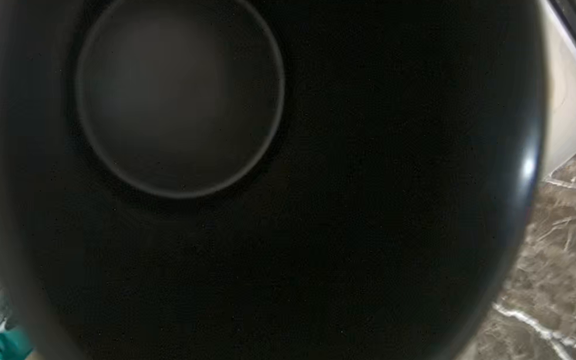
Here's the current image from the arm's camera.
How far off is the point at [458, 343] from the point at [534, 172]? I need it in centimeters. 2.9
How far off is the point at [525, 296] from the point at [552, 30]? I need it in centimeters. 45.8
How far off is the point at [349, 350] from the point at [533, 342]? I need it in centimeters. 51.9
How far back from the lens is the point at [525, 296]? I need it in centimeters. 54.7
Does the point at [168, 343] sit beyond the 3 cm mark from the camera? Yep.
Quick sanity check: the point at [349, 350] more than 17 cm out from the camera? Nope.
